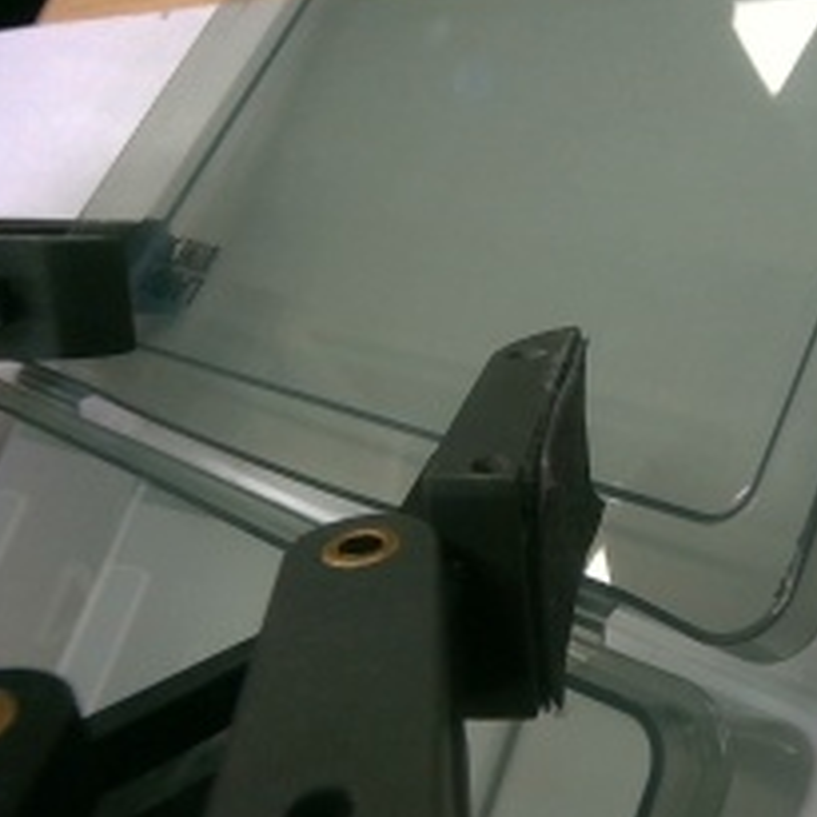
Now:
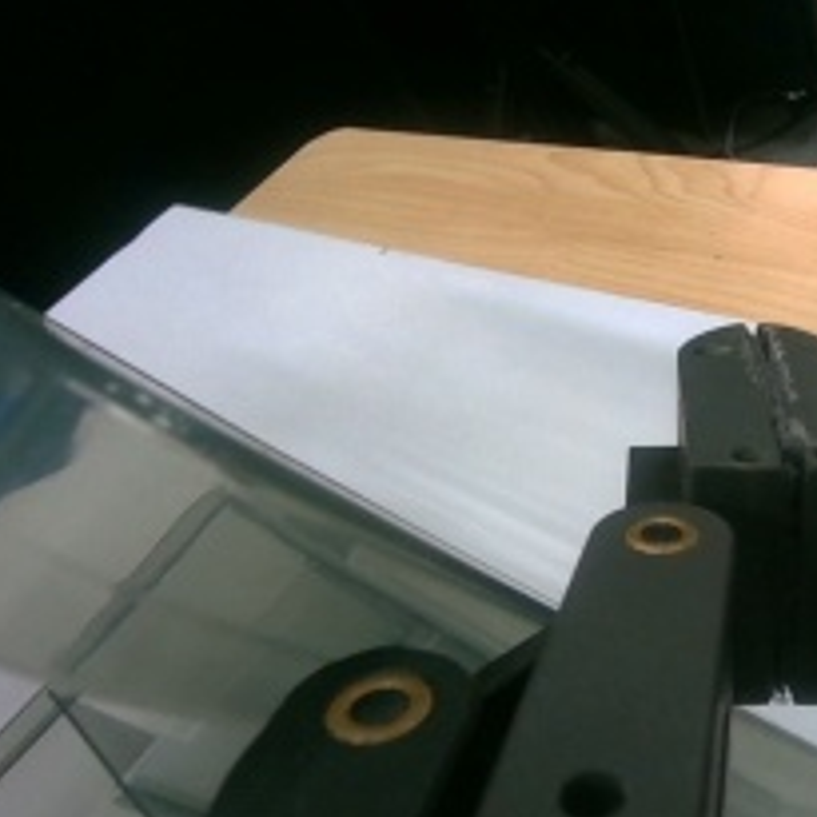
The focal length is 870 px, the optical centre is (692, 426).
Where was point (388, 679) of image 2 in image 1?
on the gripper
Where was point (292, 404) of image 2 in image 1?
hidden
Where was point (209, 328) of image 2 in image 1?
[6, 177]
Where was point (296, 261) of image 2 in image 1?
[79, 62]
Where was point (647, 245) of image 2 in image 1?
out of view
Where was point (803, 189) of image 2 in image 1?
out of view
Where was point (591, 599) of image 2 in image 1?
on the gripper
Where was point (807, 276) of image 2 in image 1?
out of view
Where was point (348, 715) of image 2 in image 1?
on the gripper
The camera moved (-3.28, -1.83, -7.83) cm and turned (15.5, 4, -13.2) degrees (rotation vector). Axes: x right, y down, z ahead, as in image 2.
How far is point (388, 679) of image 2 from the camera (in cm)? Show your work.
In image 1: it moves with the camera, so can't triangulate
Estimated depth ≈ 6.3 cm
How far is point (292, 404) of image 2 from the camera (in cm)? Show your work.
In image 1: hidden, so can't triangulate
Estimated depth ≈ 33.4 cm
